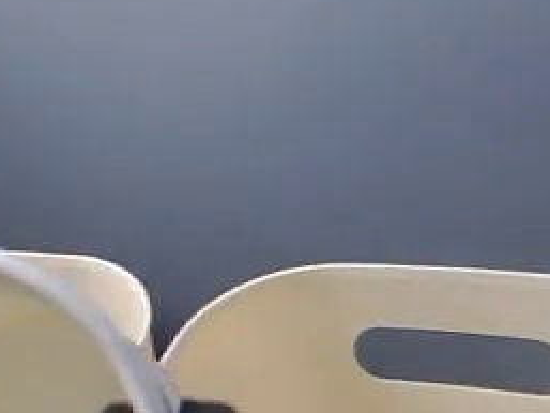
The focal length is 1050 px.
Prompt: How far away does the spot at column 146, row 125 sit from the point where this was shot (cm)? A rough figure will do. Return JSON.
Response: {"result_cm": 86}

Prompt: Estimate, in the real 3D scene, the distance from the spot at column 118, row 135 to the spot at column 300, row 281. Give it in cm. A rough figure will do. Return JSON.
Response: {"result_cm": 52}

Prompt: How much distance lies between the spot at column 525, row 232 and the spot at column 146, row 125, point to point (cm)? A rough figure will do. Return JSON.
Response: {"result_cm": 31}

